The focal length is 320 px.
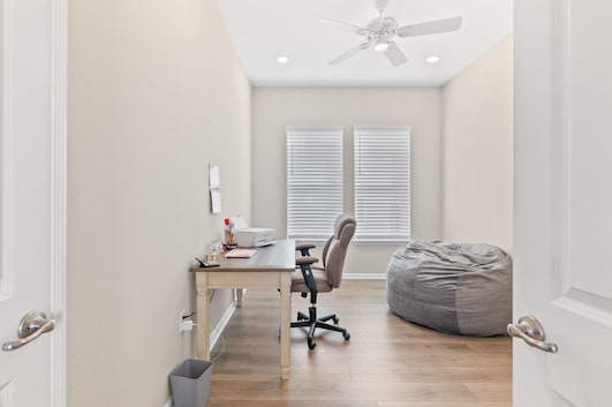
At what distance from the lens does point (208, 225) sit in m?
2.57

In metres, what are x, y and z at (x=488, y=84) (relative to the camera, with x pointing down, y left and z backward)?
(-1.39, -2.14, -3.91)

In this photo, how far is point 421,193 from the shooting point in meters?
5.08

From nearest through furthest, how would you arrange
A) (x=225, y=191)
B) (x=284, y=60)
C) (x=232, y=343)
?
(x=232, y=343), (x=225, y=191), (x=284, y=60)

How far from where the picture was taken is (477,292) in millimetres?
2898

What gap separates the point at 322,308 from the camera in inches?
142

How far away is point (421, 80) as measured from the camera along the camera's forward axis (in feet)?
15.7

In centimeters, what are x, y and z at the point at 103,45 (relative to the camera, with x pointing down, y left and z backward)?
(-58, 75, -117)

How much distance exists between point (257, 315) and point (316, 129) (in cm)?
290

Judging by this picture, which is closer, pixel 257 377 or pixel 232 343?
pixel 257 377

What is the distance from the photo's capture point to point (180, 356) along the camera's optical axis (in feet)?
6.17

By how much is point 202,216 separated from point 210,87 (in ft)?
3.54

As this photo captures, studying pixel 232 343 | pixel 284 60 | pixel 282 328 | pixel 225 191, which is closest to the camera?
pixel 282 328

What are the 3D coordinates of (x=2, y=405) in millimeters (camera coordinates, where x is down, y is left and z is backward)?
(443, 666, -670)

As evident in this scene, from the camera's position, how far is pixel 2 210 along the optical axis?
0.69 meters

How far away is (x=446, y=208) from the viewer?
193 inches

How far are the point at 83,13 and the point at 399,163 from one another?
4.51 meters

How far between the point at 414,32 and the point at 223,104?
184cm

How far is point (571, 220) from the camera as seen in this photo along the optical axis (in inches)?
27.5

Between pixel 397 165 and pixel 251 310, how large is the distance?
3066mm

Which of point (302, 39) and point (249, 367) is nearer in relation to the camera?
point (249, 367)

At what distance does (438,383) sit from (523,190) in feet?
5.95

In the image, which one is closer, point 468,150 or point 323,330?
point 323,330
